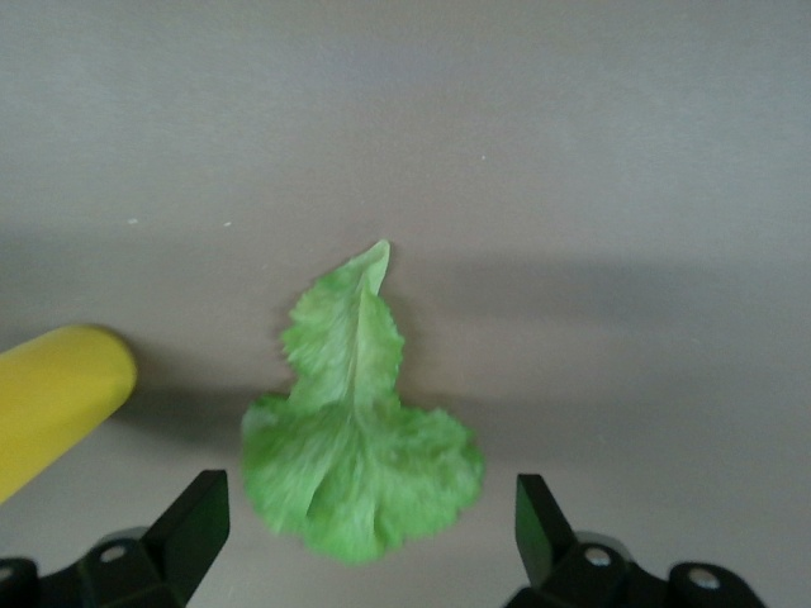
- Suppose the photo is turned upside down. Does the yellow squeeze bottle at 66,379 end up nearer the bottom than the lettuce?
A) yes
B) no
- A
- If a laser dot intended for the yellow squeeze bottle at 66,379 fell on the lettuce, would the dot be off to the left or right of where it should be?
A) right
B) left
- A
- From the camera's view, is it untrue that the yellow squeeze bottle at 66,379 is not to the right of the lettuce?
A) no
B) yes
- A
